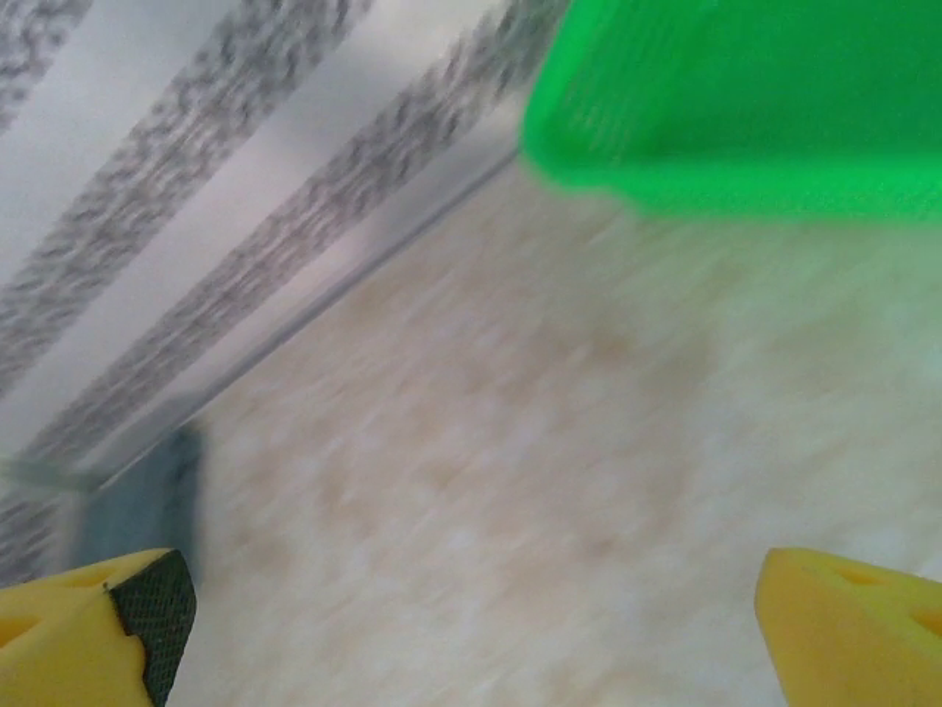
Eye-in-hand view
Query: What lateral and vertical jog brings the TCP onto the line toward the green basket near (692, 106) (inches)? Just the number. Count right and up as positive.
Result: (6.4, 2.2)
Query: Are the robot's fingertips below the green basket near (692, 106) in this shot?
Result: yes
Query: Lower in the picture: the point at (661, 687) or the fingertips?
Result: the point at (661, 687)
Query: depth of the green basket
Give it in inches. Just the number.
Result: 16.5
